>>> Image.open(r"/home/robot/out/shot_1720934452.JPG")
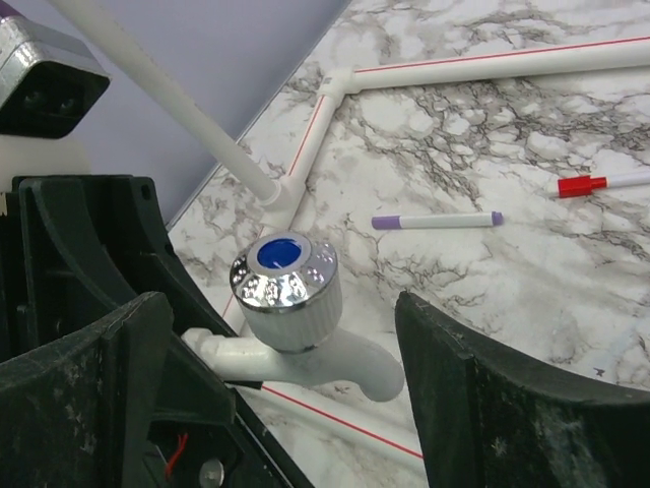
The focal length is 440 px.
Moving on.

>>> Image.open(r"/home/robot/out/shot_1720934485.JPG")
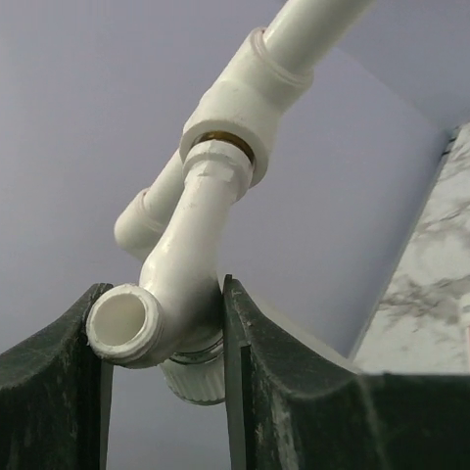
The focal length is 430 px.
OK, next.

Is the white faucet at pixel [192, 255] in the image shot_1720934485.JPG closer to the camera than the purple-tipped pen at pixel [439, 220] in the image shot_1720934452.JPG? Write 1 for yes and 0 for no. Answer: 1
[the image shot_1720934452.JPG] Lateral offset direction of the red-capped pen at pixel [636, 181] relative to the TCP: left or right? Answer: Right
